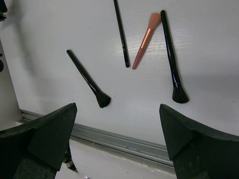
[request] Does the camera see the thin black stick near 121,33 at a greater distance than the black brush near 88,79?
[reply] no
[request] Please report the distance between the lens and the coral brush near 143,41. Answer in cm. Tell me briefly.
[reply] Measured from the camera, the coral brush near 143,41 is 28.8 centimetres away.
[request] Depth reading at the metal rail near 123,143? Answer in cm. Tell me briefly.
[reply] Measured from the camera, the metal rail near 123,143 is 40.4 centimetres away.
